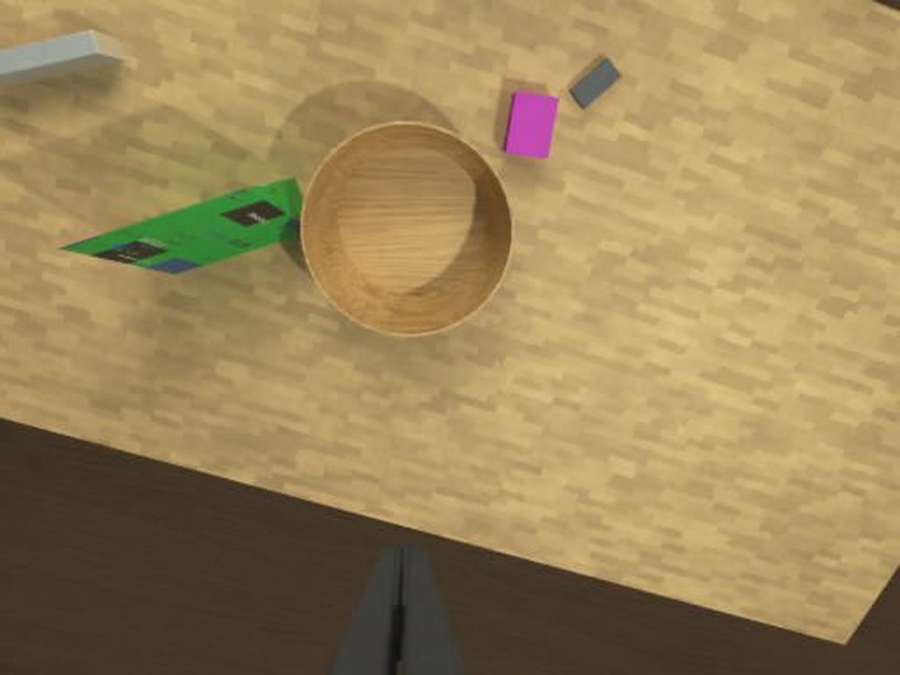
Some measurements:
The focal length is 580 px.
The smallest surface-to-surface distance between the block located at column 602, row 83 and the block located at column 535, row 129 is 0.013 m.
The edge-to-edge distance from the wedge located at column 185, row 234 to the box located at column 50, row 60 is 0.118 m.
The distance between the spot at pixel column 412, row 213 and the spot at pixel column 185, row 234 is 0.173 m.
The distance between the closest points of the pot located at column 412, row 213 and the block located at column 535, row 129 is 0.022 m.
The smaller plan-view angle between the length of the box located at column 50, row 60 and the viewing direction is 80 deg.
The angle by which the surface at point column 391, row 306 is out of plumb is 16 deg.
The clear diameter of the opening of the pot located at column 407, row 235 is 0.151 m.
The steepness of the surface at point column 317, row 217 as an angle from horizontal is 78 deg.
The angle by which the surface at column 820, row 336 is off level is 0 deg.
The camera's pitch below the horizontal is 72 deg.
